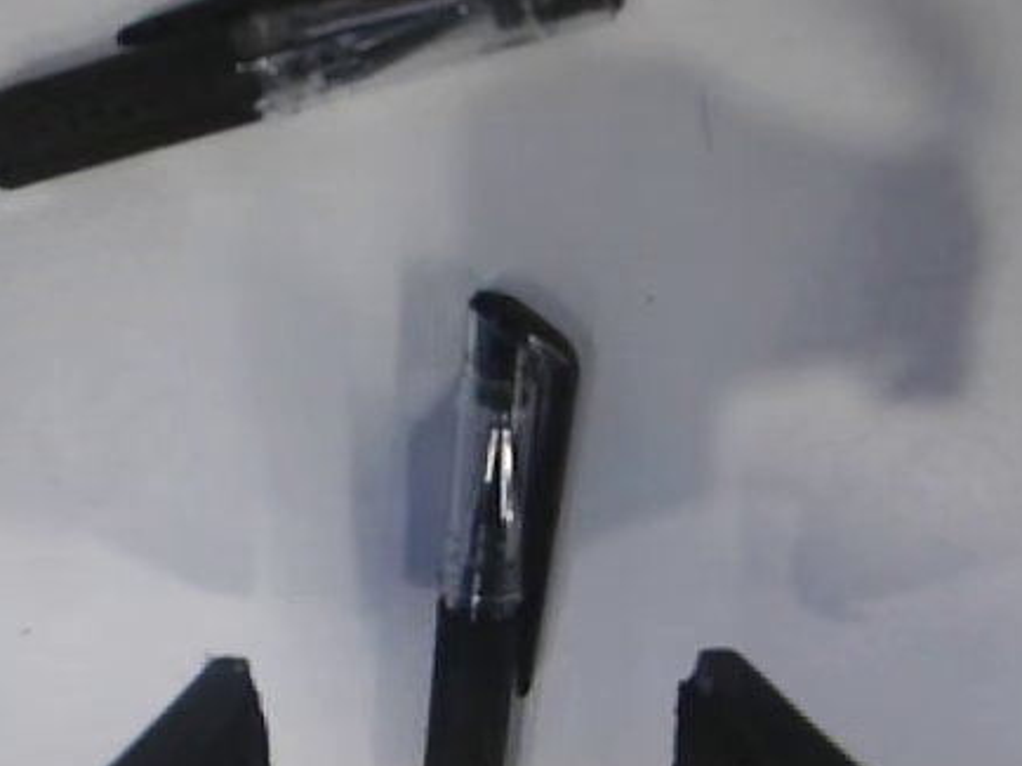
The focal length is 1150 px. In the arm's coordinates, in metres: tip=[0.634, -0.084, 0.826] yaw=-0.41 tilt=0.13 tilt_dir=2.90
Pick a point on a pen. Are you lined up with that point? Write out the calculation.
Pen: at (493, 564)
Going straight down, the gripper lands at: (479, 591)
Offset right in the picture: about 0.001 m
Offset up in the picture: about 0.004 m
Picture right, in the arm's axes = (cos(yaw), sin(yaw)) = (cos(-0.41), sin(-0.41)) = (0.917, -0.399)
Picture up, in the arm's axes = (-sin(yaw), cos(yaw)) = (0.399, 0.917)
Move = offset right * picture right + offset up * picture up = 0.001 * (0.917, -0.399) + 0.004 * (0.399, 0.917) = (0.003, 0.003) m
Goal = tip + move = (0.634, -0.084) + (0.003, 0.003) = (0.637, -0.081) m
Distance to move = sqrt(0.003^2 + 0.003^2) = 0.004 m
Lined up (within 0.02 m)? 0.004 < 0.02, so yes
